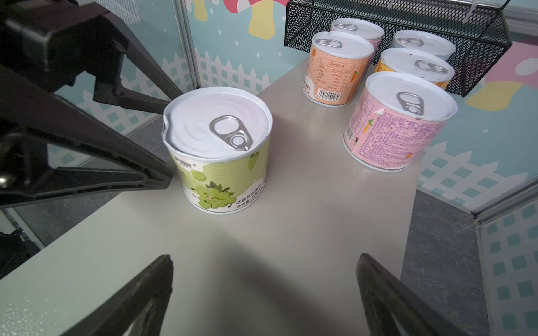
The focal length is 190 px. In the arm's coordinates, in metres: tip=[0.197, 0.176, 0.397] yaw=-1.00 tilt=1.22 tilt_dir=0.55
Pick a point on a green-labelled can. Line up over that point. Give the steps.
Green-labelled can: pixel (221, 151)
Where the gripper would land: (258, 286)
Error right in the image ≈ -0.026 m
Error up in the image ≈ 0.054 m
Image right, in the arm's axes = (cos(yaw), sin(yaw)) = (cos(-1.00), sin(-1.00)) = (0.540, -0.841)
Image up, in the arm's axes = (-sin(yaw), cos(yaw)) = (0.841, 0.540)
Move = error right × image right + error up × image up = -0.026 × (0.540, -0.841) + 0.054 × (0.841, 0.540) = (0.031, 0.051) m
Target = tip + move = (0.197, 0.176) + (0.031, 0.051) = (0.228, 0.227) m
Length of the move = √(0.031² + 0.051²) = 0.060 m
Already lined up (within 0.02 m)? 0.060 ≥ 0.02, so no
